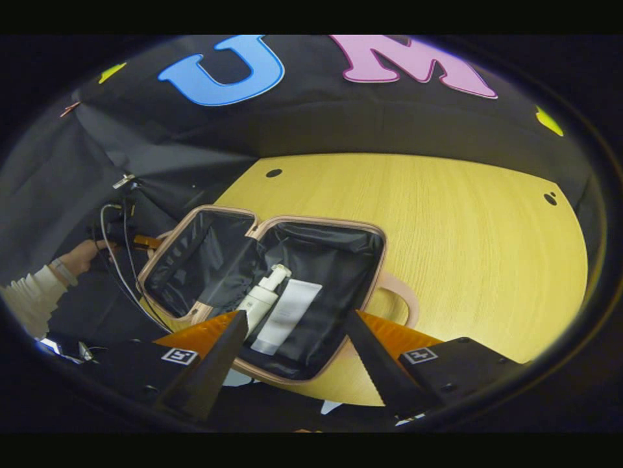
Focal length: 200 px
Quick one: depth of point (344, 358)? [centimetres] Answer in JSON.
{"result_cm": 22.2}
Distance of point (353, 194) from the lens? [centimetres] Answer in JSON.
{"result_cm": 44.5}
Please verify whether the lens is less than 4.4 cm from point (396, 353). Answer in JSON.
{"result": false}
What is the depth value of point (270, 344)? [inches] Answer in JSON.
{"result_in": 9.8}
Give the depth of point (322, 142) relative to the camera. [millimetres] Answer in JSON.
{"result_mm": 533}
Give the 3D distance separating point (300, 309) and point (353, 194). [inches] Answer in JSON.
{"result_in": 12.1}
